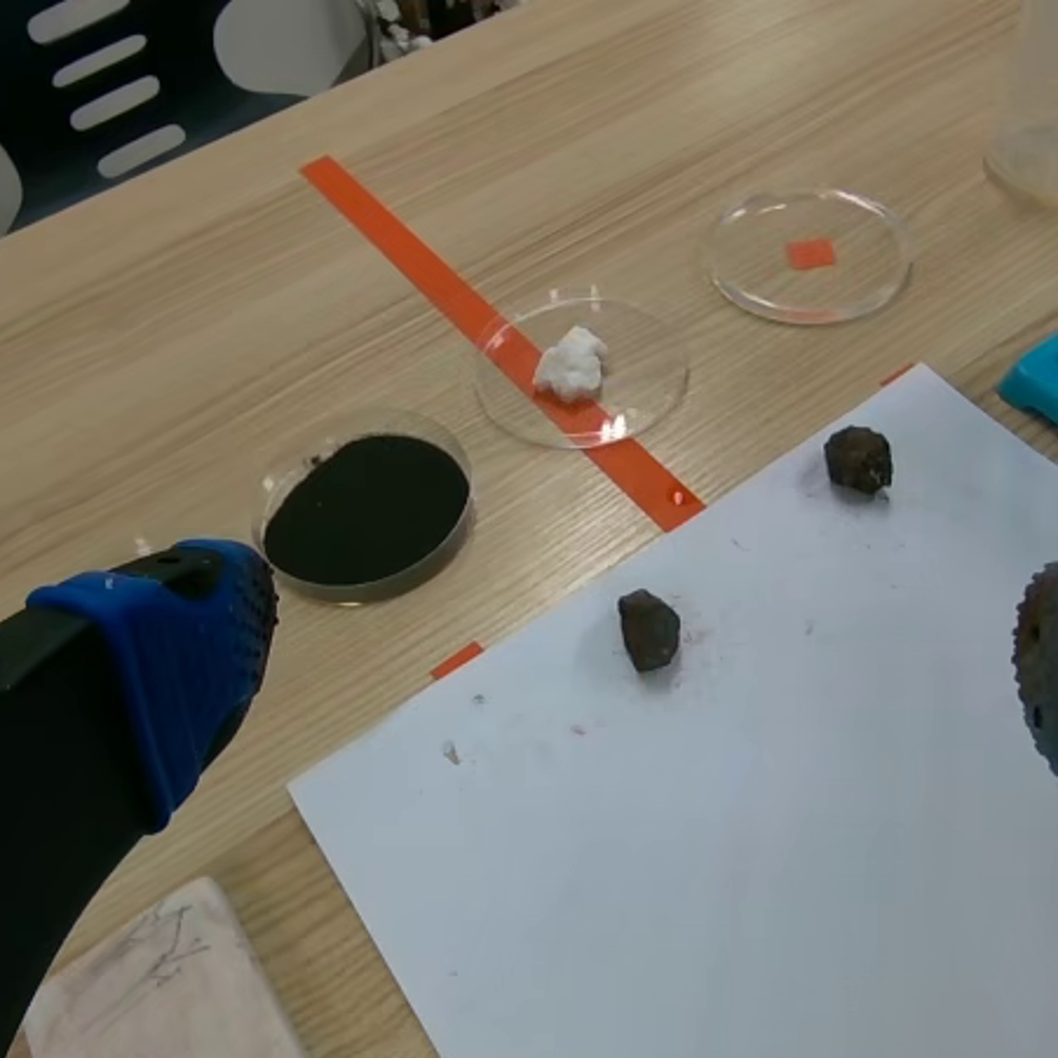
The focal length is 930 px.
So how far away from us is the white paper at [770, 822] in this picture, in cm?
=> 28.5 centimeters.
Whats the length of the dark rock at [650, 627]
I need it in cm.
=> 2.8 centimeters.
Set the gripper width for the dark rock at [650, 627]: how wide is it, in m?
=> 0.019 meters.
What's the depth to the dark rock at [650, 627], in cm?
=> 30.8 centimeters.
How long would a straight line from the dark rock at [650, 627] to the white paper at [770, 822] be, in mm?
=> 72 millimeters.
